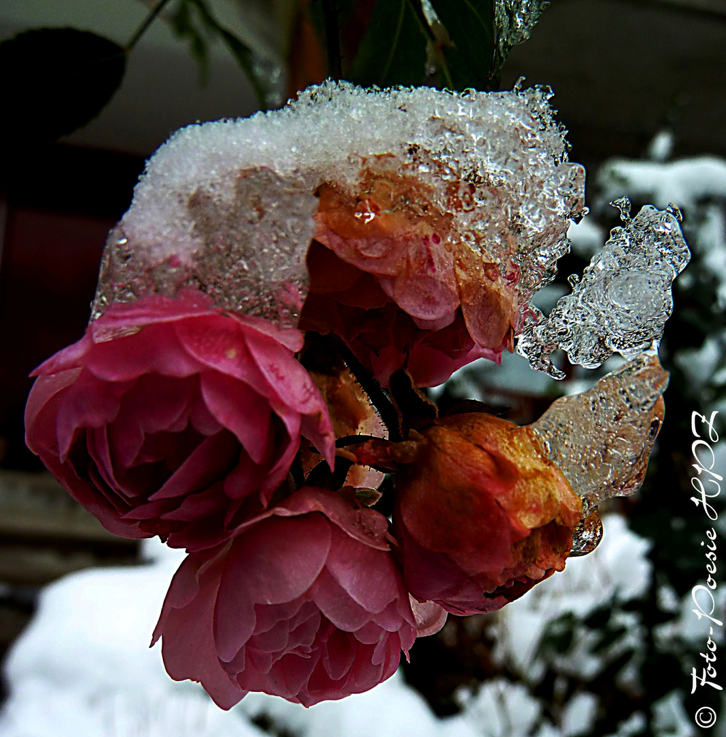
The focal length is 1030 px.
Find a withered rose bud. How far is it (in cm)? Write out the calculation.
Location: (476, 512)
Opposite edges: (416, 432), (529, 587)
Apparent span = √((529 - 416)² + (587 - 432)²) = 192 px
True span ≈ 3.2 cm
Distance from the camera = focal length × true span / apparent span = 1030 × 3.2 / 192 = 17.2 cm
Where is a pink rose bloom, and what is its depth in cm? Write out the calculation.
Location: (175, 417)
Opposite edges: (27, 431), (323, 402)
Apparent span = √((323 - 27)² + (431 - 402)²) = 297 px
True span ≈ 4.8 cm
Distance from the camera = focal length × true span / apparent span = 1030 × 4.8 / 297 = 16.6 cm
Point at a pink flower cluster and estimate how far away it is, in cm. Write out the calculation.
Location: (251, 450)
Opposite edges: (30, 402), (570, 539)
Apparent span = √((570 - 30)² + (539 - 402)²) = 557 px
True span ≈ 9.4 cm
Distance from the camera = focal length × true span / apparent span = 1030 × 9.4 / 557 = 17.4 cm
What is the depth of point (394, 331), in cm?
19.1
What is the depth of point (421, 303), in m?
0.178
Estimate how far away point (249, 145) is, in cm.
18.5
